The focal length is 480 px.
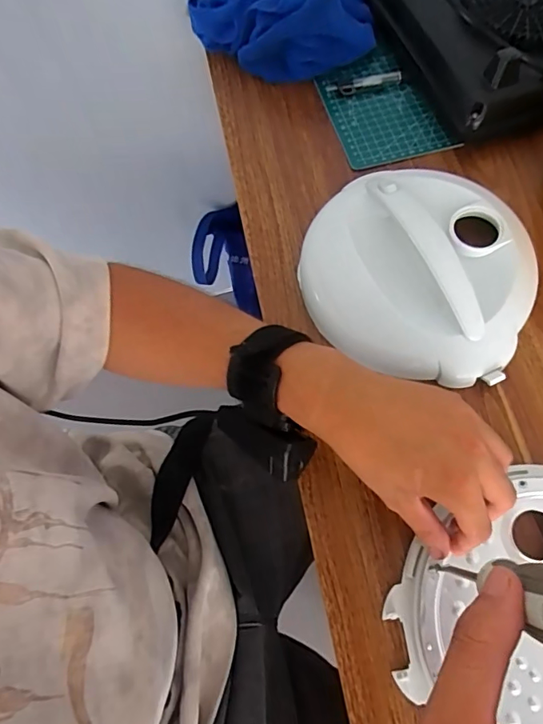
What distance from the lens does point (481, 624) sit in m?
0.157

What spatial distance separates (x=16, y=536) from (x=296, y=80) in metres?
0.519

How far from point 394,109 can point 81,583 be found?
517 millimetres

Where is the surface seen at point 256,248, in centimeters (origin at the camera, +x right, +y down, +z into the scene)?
(-1.1, -10.6, 46.1)

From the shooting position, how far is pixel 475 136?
1.511 feet

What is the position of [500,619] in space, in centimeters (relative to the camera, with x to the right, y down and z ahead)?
(7.9, 8.9, 15.7)

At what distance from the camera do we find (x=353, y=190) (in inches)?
17.19

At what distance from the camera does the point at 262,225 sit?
0.469m

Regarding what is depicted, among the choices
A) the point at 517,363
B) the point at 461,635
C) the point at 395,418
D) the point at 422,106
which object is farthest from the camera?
the point at 422,106

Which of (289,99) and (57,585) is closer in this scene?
(57,585)

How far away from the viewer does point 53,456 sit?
1.171 ft

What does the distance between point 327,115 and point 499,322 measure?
310mm

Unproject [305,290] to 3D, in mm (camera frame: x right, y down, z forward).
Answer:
(33, -62, 425)

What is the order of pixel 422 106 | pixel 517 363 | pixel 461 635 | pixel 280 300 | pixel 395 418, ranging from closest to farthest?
pixel 461 635 → pixel 395 418 → pixel 517 363 → pixel 280 300 → pixel 422 106

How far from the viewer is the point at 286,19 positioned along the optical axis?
50.2 cm

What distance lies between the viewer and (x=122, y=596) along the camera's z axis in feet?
1.107

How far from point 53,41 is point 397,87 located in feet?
2.325

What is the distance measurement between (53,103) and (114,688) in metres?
1.094

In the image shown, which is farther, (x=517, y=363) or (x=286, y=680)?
(x=286, y=680)

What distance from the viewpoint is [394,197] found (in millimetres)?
401

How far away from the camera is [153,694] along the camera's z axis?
1.054 ft

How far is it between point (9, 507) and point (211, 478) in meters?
0.269

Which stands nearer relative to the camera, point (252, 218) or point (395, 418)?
point (395, 418)
